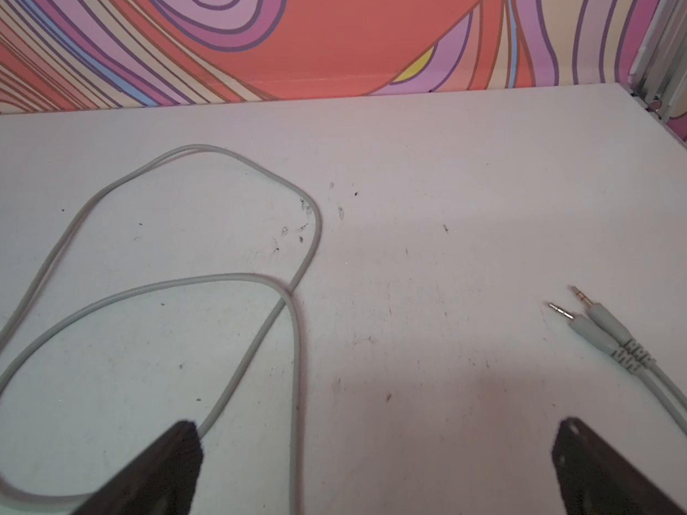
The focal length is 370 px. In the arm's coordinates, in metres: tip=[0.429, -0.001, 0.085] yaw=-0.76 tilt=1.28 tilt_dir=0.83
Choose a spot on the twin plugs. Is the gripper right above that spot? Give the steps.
Twin plugs: pixel (592, 325)
Spot straight below the gripper: (381, 512)
Error right in the picture ~ 0.111 m
Error up in the picture ~ 0.073 m
Picture right, in the arm's axes = (cos(yaw), sin(yaw)) = (cos(-0.76), sin(-0.76)) = (0.725, -0.689)
Picture up, in the arm's axes = (-sin(yaw), cos(yaw)) = (0.689, 0.725)
Move = error right * picture right + error up * picture up = 0.111 * (0.725, -0.689) + 0.073 * (0.689, 0.725) = (0.131, -0.024) m
New position = tip + move = (0.429, -0.001) + (0.131, -0.024) = (0.560, -0.025) m
Distance to move = sqrt(0.131**2 + (-0.024)**2) = 0.133 m
Lined up (within 0.02 m)? 0.133 >= 0.02, so no
